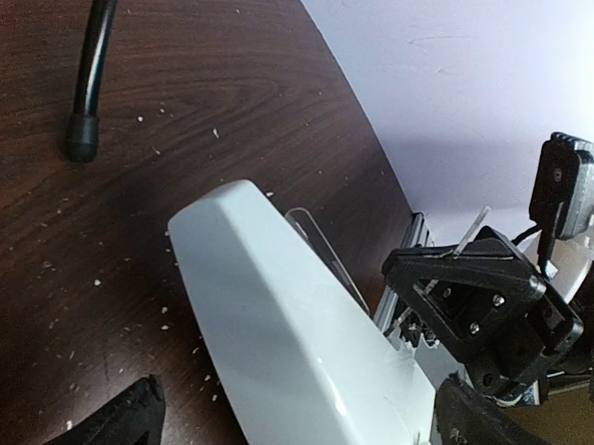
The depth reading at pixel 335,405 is 0.125 m.
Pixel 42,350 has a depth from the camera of 0.113 m.
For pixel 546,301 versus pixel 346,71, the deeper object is pixel 346,71.
